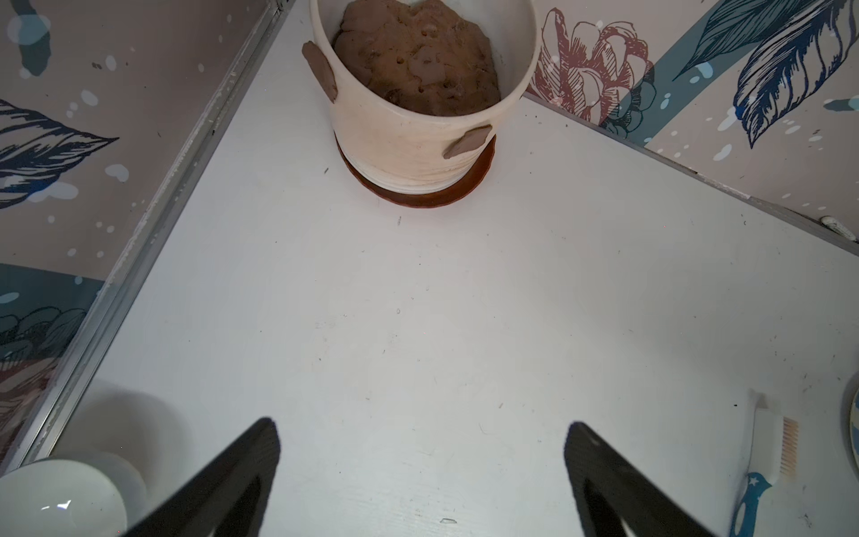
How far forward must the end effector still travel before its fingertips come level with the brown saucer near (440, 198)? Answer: The brown saucer near (440, 198): 32.5 cm.
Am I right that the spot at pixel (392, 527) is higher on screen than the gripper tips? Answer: No.
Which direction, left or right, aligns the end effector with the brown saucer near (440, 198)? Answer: The brown saucer near (440, 198)? right.
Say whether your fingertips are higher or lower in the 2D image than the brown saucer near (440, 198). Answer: The fingertips are lower in the 2D image.
